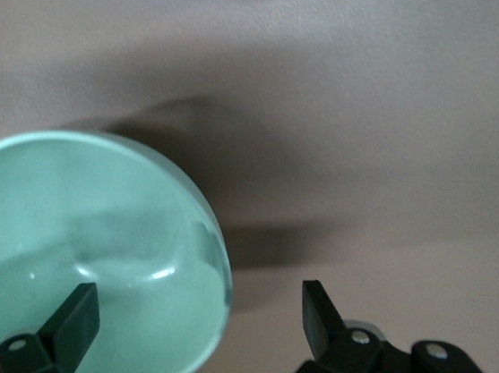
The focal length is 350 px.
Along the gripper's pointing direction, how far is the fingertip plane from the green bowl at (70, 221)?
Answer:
3.8 cm
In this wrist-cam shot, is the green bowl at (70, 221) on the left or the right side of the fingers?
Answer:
left
